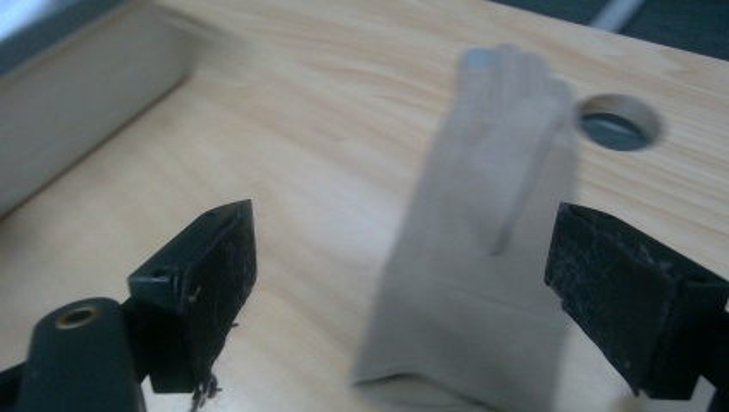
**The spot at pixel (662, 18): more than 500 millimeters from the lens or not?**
Yes.

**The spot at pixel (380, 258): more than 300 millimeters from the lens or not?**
No.

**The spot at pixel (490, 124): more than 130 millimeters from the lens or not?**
Yes.

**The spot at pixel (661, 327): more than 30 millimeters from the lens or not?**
Yes.

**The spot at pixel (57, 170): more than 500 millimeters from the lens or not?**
No.

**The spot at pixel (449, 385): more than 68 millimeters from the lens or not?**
Yes.

